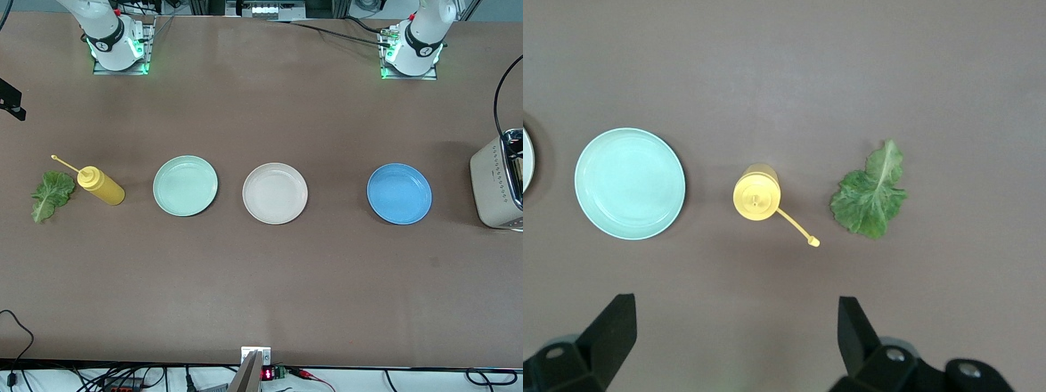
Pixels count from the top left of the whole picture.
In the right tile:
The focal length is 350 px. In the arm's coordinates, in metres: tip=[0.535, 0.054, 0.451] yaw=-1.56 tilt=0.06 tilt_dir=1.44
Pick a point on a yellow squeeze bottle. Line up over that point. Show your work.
Yellow squeeze bottle: pixel (756, 191)
Going straight down, the gripper lands at: (765, 202)
Gap right in the picture: about -0.011 m
Gap up in the picture: about 0.014 m
Picture right, in the arm's axes = (cos(yaw), sin(yaw)) = (cos(-1.56), sin(-1.56)) = (0.011, -1.000)
Picture up, in the arm's axes = (-sin(yaw), cos(yaw)) = (1.000, 0.011)
Move = gap right * picture right + gap up * picture up = -0.011 * (0.011, -1.000) + 0.014 * (1.000, 0.011) = (0.014, 0.011) m
Target = tip + move = (0.535, 0.054) + (0.014, 0.011) = (0.549, 0.065) m
Length of the move = sqrt(0.014^2 + 0.011^2) = 0.018 m
Already lined up (within 0.02 m)? 0.018 < 0.02, so yes
